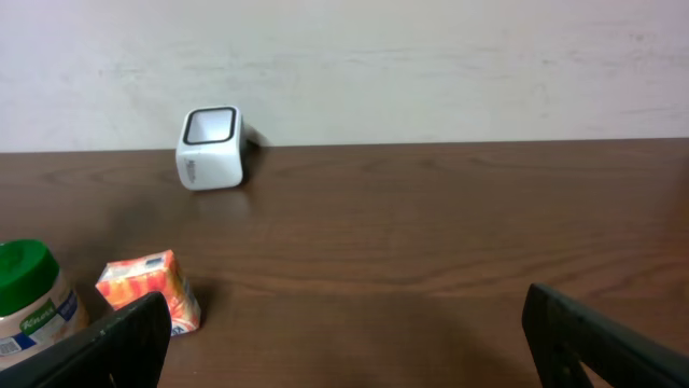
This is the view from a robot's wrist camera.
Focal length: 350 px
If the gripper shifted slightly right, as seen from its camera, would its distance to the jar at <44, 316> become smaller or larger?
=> larger
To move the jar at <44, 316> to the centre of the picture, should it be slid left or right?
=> right
